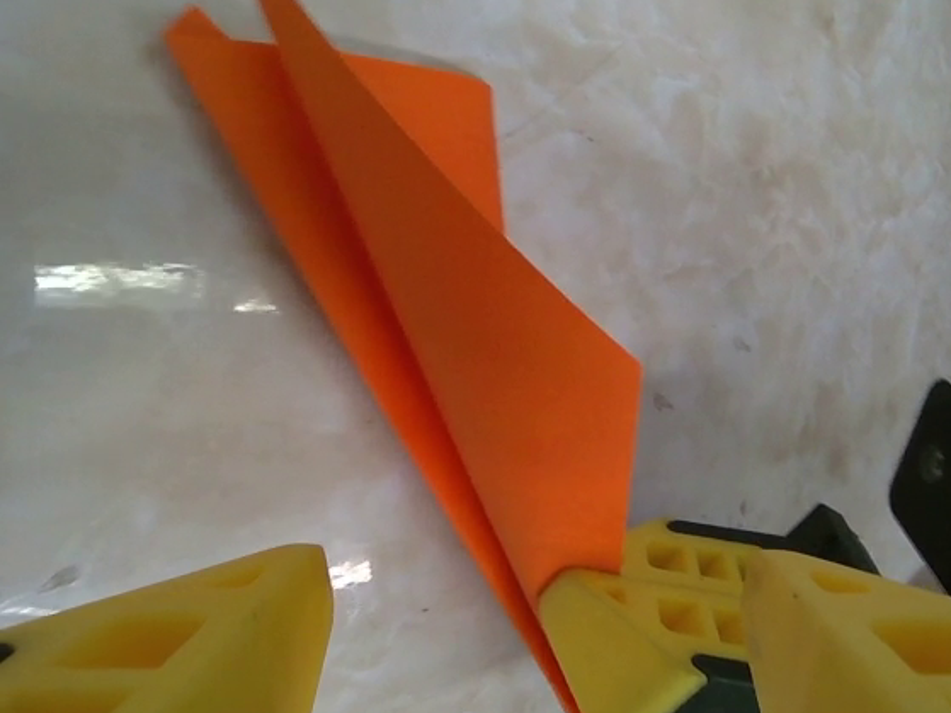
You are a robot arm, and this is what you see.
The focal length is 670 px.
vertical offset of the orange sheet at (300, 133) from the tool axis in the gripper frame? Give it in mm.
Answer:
up: 49 mm
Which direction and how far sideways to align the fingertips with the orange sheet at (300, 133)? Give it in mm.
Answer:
left: 49 mm
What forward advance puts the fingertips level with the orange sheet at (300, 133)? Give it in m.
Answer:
0.072 m
